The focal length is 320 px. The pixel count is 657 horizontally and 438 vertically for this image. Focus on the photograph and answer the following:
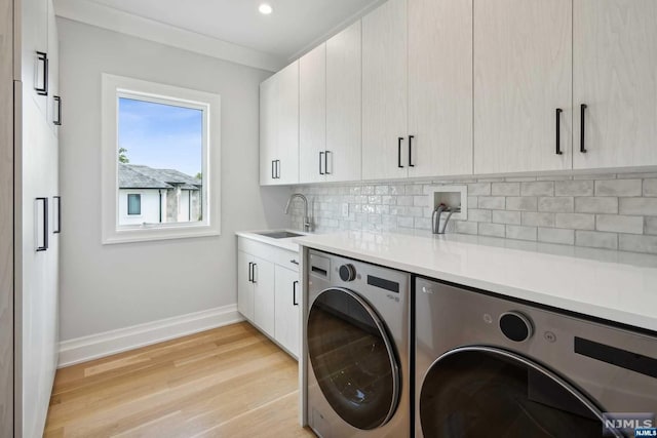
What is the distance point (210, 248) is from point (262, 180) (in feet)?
2.71

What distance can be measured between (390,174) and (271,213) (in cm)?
182

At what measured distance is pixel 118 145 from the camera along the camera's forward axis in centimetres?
258

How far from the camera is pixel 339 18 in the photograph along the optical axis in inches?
99.5

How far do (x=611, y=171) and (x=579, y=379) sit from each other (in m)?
0.91

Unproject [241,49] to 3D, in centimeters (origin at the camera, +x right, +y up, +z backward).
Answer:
(-82, 160, -303)

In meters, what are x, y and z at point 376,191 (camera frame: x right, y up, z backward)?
(0.36, 0.21, -2.44)

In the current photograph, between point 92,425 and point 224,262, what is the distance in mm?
1554

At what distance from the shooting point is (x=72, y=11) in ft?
7.50

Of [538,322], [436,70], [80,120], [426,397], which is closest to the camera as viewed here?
[538,322]

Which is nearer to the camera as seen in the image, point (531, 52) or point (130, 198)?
point (531, 52)

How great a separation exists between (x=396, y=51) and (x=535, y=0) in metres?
0.69

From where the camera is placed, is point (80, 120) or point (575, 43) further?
point (80, 120)

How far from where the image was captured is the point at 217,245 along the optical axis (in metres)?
3.05

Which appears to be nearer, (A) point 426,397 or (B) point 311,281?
(A) point 426,397

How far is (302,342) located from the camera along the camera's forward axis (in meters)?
1.70

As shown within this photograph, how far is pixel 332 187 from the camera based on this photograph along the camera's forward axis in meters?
2.89

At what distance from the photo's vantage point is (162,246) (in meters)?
2.78

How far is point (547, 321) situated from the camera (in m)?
0.77

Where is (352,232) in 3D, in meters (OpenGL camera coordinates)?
(0.15, -0.08, -2.04)

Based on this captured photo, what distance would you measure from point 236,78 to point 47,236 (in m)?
2.20

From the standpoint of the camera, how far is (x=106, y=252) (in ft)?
8.27

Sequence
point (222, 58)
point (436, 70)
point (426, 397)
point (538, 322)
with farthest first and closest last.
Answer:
1. point (222, 58)
2. point (436, 70)
3. point (426, 397)
4. point (538, 322)
